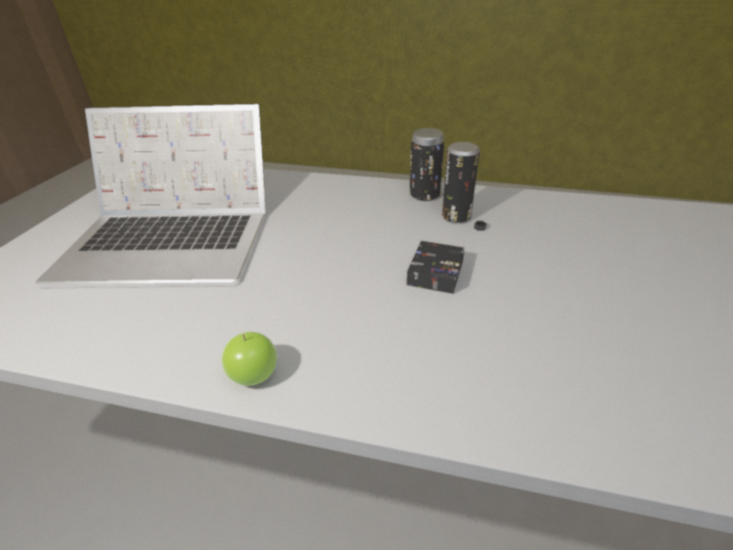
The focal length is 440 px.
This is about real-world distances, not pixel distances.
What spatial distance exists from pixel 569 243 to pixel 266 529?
1.102m

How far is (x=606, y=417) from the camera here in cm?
46.8

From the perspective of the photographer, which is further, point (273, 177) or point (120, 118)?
point (273, 177)

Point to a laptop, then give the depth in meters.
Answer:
(169, 199), 0.820 meters

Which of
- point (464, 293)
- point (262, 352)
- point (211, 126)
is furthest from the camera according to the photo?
point (211, 126)

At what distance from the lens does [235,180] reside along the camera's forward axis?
0.810 m

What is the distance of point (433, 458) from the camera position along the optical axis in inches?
17.39

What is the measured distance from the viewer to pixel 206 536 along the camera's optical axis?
1.225m

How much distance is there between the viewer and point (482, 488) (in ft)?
4.307

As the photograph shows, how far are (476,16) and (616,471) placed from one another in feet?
8.528

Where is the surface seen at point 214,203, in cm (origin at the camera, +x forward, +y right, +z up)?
(82.0, -28.1, 13.2)

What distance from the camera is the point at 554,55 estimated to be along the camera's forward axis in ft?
8.008

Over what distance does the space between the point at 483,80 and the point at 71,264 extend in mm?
2501

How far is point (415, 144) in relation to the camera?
0.811 metres

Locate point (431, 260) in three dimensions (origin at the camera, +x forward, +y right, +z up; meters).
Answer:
(0.658, 0.096, 0.021)

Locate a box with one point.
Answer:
(435, 267)

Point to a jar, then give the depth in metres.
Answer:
(426,164), 0.815 metres

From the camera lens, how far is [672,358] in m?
0.530

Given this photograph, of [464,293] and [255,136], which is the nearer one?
[464,293]

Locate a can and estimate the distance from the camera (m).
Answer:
[460, 181], 0.741 m

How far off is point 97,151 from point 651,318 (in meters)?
0.939
